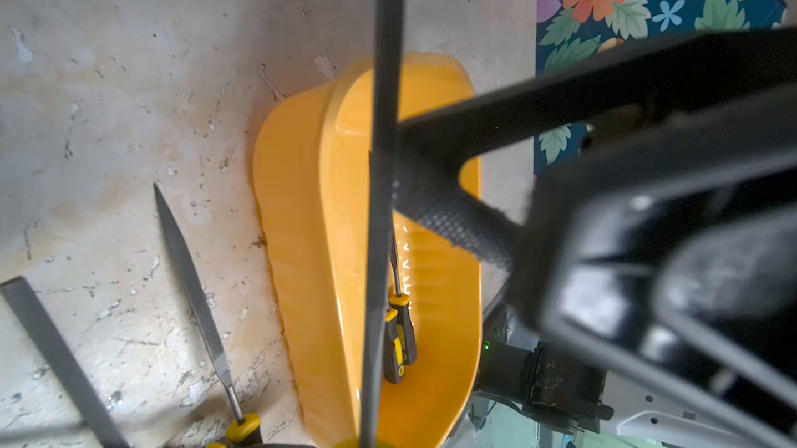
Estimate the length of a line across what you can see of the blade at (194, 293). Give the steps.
Actual size ≈ 10.3 cm
Edges: (154, 185), (229, 389)
Size in pixels = √((229 - 154)² + (389 - 185)²) = 217 px
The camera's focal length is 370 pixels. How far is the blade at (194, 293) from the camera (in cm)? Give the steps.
Distance from the camera = focal length · actual size / size in pixels = 370 · 10.3 / 217 = 17.6 cm
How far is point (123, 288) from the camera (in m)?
0.16
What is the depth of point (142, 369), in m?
0.17
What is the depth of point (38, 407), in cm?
14.0
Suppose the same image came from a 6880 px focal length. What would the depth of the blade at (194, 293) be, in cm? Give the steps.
Distance from the camera = focal length · actual size / size in pixels = 6880 · 10.3 / 217 = 326.6 cm
